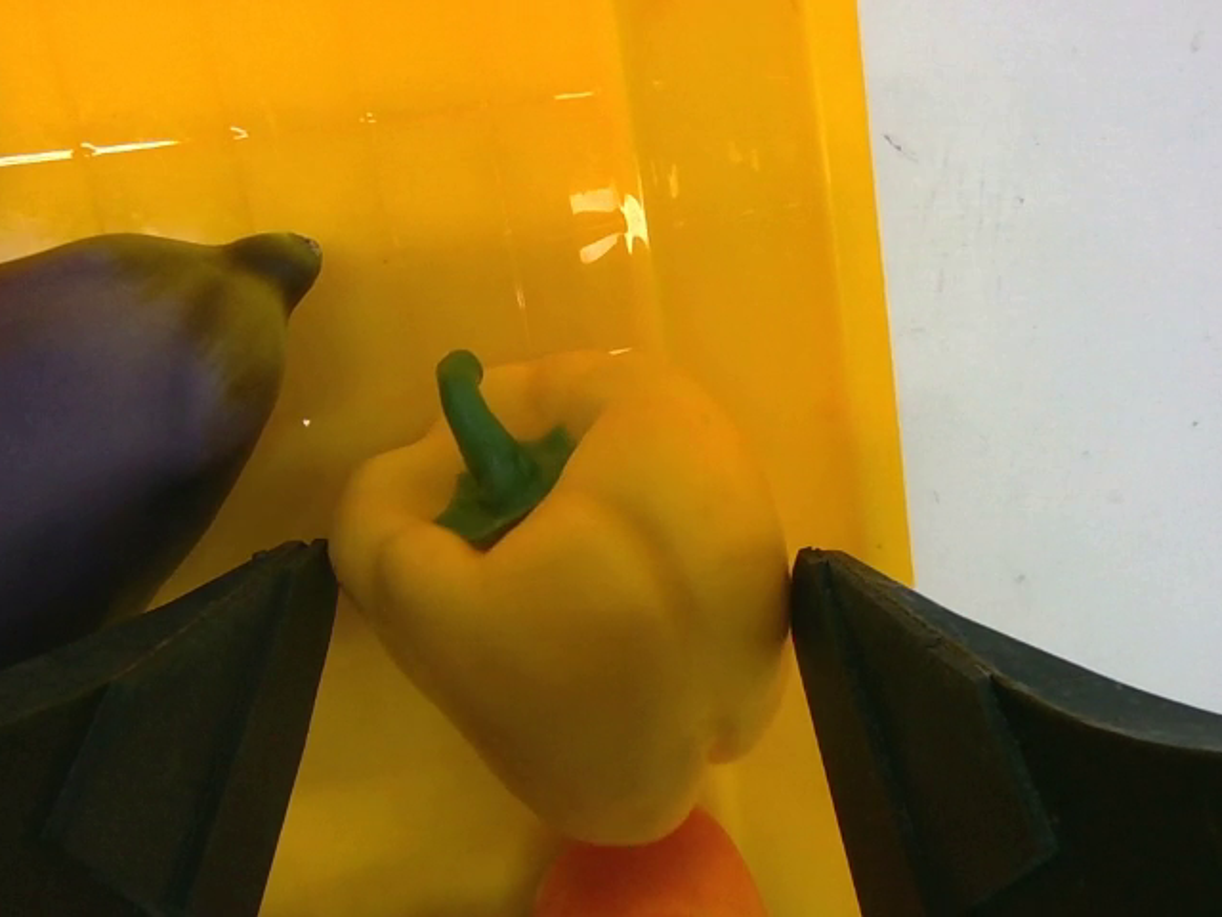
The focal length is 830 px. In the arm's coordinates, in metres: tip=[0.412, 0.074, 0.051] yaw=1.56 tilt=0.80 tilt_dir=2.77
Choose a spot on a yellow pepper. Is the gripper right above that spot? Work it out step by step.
Yellow pepper: at (594, 575)
Spot straight below the gripper: (559, 558)
Gap right in the image ≈ -0.007 m (measured in the arm's xy plane; from this camera angle, the point appears right of the landing spot)
Gap up in the image ≈ 0.006 m (measured in the arm's xy plane; from this camera angle, the point appears below the landing spot)
Image right, in the arm's axes = (cos(yaw), sin(yaw)) = (cos(1.56), sin(1.56)) = (0.011, 1.000)
Image up, in the arm's axes = (-sin(yaw), cos(yaw)) = (-1.000, 0.011)
Move = gap right * image right + gap up * image up = -0.007 * (0.011, 1.000) + 0.006 * (-1.000, 0.011) = (-0.006, -0.007) m
Target = tip + move = (0.412, 0.074) + (-0.006, -0.007) = (0.406, 0.067) m
Distance to move = sqrt((-0.006)^2 + (-0.007)^2) = 0.009 m
Lined up (within 0.02 m)? 0.009 < 0.02, so yes
